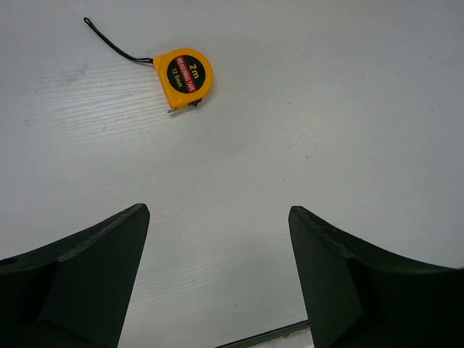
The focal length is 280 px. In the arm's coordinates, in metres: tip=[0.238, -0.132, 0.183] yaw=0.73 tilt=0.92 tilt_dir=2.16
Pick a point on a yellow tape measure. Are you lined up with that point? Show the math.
Yellow tape measure: at (183, 75)
Where the gripper would land, going straight down: (196, 196)
Gap right in the image: about -0.017 m
Gap up in the image: about 0.127 m
Image right, in the arm's axes = (cos(yaw), sin(yaw)) = (cos(0.73), sin(0.73)) = (0.745, 0.667)
Image up, in the arm's axes = (-sin(yaw), cos(yaw)) = (-0.667, 0.745)
Move = gap right * image right + gap up * image up = -0.017 * (0.745, 0.667) + 0.127 * (-0.667, 0.745) = (-0.097, 0.083) m
New position = tip + move = (0.238, -0.132) + (-0.097, 0.083) = (0.141, -0.049) m
Length of the move = sqrt((-0.097)^2 + 0.083^2) = 0.128 m
Lined up (within 0.02 m)? 0.128 >= 0.02, so no
